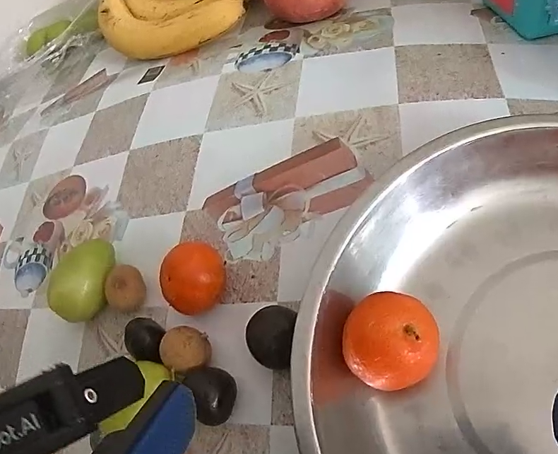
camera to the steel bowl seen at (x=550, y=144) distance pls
The steel bowl seen at (x=550, y=144) sits 181 millimeters from the camera.
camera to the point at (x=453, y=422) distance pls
The point at (x=453, y=422) sits 158 millimeters from the camera.
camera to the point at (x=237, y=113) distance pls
The point at (x=237, y=113) sits 297 millimeters from the camera.
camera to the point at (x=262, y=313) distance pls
The point at (x=262, y=313) sits 196 millimeters from the camera.
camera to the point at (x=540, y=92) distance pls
The point at (x=540, y=92) sits 227 millimeters from the camera.
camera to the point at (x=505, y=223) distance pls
The point at (x=505, y=223) sits 193 millimeters from the camera.
